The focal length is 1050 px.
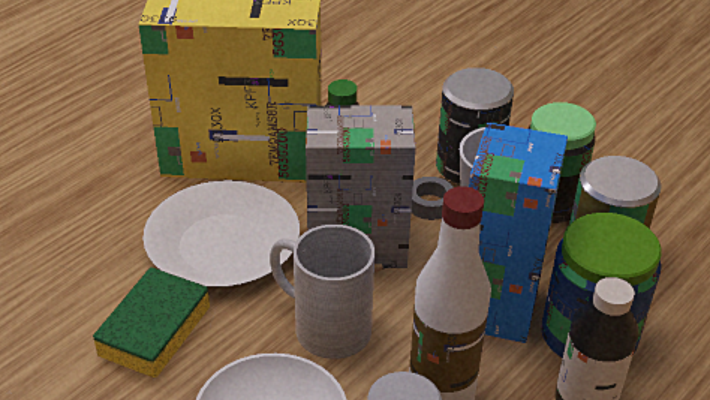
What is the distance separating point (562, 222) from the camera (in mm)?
1119

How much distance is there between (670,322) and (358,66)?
0.524 m

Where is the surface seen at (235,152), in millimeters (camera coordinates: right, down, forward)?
(-130, -52, 1139)

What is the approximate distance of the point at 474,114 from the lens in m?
1.095

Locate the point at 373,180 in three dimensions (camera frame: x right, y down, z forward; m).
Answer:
(0.017, -0.018, 0.987)

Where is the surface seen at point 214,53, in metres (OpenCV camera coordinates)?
(-0.141, -0.148, 1.058)

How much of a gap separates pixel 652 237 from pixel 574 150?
0.516ft

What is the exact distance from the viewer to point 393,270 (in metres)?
1.060

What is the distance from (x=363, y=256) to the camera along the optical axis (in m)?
0.961

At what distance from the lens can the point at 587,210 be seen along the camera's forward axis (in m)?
1.001

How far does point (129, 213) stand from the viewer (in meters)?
1.120

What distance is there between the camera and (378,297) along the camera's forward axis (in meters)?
1.031

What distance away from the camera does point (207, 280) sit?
102.1cm

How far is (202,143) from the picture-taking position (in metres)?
1.133
